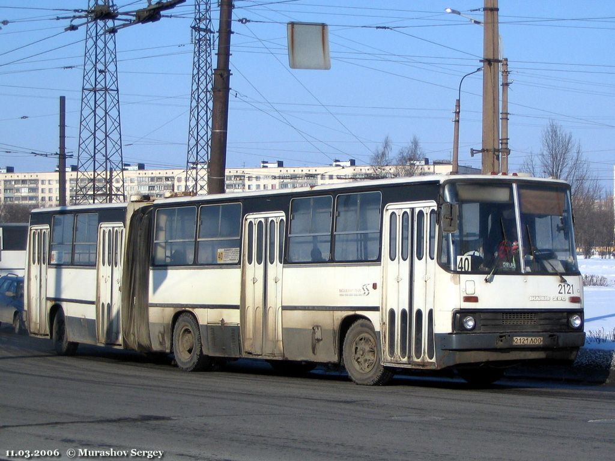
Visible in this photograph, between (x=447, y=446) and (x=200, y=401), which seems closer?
(x=447, y=446)

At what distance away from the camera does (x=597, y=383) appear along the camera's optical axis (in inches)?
580

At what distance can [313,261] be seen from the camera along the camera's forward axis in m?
14.7

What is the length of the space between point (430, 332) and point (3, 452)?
6270mm

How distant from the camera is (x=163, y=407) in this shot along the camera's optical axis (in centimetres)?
1091

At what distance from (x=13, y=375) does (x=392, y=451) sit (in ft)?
29.6

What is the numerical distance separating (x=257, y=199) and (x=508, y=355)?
537 centimetres

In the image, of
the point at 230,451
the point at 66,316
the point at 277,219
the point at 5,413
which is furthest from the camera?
the point at 66,316

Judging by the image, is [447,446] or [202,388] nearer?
[447,446]

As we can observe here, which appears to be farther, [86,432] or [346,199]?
[346,199]

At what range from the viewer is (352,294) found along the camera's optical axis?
13.9 metres

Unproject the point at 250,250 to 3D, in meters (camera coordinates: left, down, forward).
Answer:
(0.96, 0.33, 16.00)

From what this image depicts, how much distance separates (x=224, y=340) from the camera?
16.3 m

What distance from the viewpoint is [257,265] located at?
51.8 ft

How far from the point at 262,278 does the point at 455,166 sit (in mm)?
19417

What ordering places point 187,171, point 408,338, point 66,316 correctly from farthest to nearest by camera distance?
point 187,171, point 66,316, point 408,338

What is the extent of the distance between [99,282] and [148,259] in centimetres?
168

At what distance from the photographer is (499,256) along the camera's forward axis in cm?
1265

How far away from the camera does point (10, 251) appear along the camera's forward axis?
166 ft

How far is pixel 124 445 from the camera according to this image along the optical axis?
8.20 m

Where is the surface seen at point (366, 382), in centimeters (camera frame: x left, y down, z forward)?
(-84, 218, 1366)

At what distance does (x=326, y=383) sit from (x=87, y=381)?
3626mm

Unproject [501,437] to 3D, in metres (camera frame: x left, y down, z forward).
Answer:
(-1.75, 1.87, 8.55)
